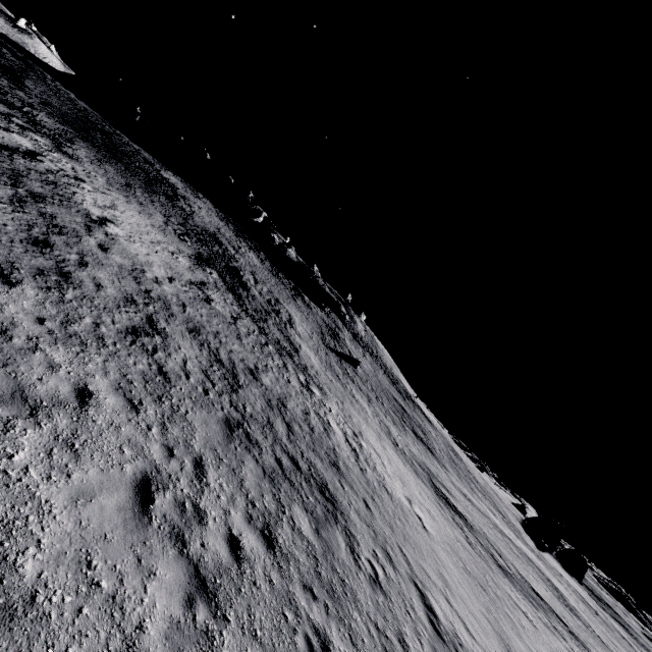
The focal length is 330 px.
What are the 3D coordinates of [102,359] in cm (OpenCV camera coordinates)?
(-532, 79, 776)

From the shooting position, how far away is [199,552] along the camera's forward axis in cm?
541

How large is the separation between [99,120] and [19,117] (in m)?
23.2

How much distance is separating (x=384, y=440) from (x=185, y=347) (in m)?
19.7

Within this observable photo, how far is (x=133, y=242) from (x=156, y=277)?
10.8 feet

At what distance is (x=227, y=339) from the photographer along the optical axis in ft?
54.3

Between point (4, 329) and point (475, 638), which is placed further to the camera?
point (475, 638)

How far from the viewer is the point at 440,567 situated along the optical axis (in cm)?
1362

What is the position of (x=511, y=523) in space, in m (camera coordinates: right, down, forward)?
(30.98, 32.84, 54.31)

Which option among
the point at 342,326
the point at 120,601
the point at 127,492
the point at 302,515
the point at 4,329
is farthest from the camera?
the point at 342,326

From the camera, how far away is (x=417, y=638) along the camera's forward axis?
8.15m

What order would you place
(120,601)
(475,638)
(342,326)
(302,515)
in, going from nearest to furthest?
(120,601) < (302,515) < (475,638) < (342,326)

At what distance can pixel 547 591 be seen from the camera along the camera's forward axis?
1156 inches

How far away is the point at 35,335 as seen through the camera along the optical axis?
6.70 meters

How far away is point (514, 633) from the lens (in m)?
14.1

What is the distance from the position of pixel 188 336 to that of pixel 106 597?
10.1m

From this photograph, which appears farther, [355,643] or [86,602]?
[355,643]

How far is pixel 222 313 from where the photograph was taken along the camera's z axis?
64.7ft

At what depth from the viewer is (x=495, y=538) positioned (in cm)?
3005

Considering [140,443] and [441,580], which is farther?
[441,580]

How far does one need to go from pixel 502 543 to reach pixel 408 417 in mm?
18800

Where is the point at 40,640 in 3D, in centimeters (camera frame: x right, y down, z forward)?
(-282, 310, 321)

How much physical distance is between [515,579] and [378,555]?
21077mm
